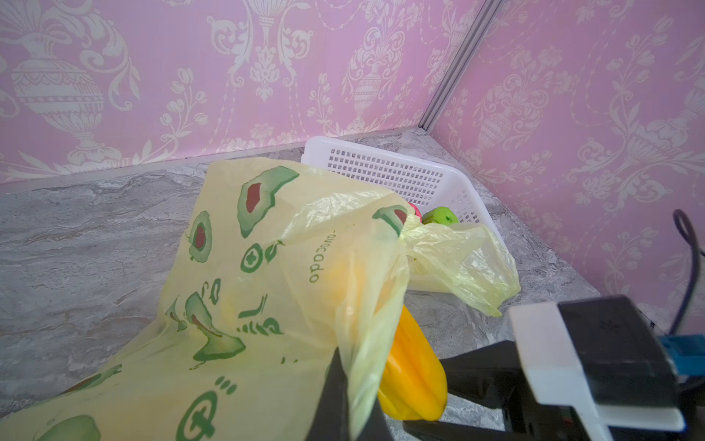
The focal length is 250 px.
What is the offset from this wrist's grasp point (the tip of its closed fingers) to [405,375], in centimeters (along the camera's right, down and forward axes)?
(3.6, 4.3, 6.2)

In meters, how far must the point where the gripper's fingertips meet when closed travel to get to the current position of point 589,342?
0.097

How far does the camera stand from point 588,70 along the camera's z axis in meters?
0.565

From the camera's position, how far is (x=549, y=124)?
64.3 cm

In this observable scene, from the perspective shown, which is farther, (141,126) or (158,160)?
(158,160)

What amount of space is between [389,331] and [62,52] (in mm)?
496

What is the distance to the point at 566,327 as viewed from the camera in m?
0.106

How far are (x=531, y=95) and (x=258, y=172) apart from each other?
77.8 cm

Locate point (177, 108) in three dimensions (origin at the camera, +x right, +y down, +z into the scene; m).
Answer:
(-0.297, -0.174, 0.426)

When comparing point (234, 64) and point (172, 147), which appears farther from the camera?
point (172, 147)

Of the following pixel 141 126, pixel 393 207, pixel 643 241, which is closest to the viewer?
pixel 393 207

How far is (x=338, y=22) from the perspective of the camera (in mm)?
480

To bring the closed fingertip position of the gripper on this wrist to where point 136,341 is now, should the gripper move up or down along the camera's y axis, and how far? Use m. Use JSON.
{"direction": "down", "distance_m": 0.081}

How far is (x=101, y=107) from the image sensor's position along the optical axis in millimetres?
370

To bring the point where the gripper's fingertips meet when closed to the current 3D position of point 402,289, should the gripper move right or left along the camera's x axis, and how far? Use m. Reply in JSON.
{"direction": "right", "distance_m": 0.022}

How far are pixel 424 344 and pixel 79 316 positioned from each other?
38.4 centimetres

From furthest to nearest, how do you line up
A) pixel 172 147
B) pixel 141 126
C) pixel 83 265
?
pixel 172 147, pixel 141 126, pixel 83 265

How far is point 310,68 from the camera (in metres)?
0.513

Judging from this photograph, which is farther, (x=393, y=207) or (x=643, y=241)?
(x=643, y=241)

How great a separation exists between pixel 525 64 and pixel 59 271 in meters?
0.992

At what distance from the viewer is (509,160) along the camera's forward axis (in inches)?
29.02

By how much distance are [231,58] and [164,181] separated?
0.228 m

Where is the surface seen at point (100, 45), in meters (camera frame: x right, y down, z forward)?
(-0.329, -0.211, 0.325)

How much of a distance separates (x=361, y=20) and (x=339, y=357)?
23.21 inches

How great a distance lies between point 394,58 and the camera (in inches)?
24.45

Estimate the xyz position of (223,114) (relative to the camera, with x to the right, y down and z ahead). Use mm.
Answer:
(-244, -184, 477)

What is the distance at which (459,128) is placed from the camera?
82.7cm
